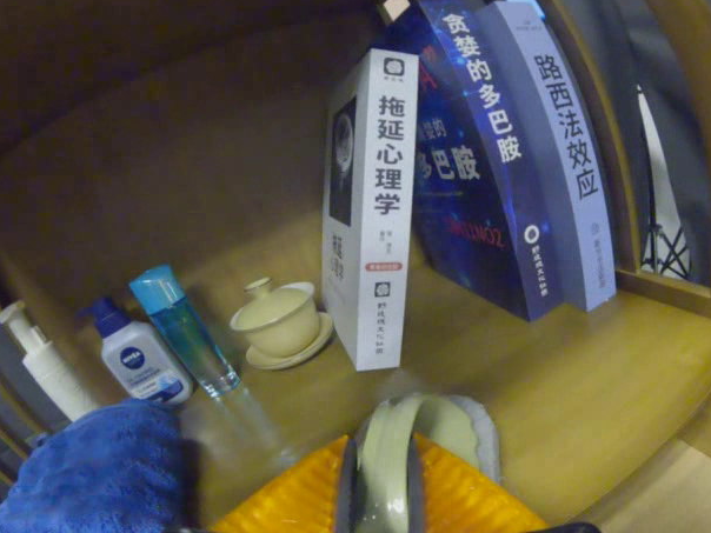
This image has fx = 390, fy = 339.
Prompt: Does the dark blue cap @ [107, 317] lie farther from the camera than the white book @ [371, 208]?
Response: Yes

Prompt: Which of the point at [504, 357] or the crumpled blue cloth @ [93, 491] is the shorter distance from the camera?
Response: The crumpled blue cloth @ [93, 491]

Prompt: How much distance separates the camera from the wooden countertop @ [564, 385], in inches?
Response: ~7.4 in

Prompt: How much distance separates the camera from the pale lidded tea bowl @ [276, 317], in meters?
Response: ~0.290 m

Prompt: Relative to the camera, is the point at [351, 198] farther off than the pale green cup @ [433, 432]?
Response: Yes

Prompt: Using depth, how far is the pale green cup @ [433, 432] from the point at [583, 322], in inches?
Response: ~6.2 in

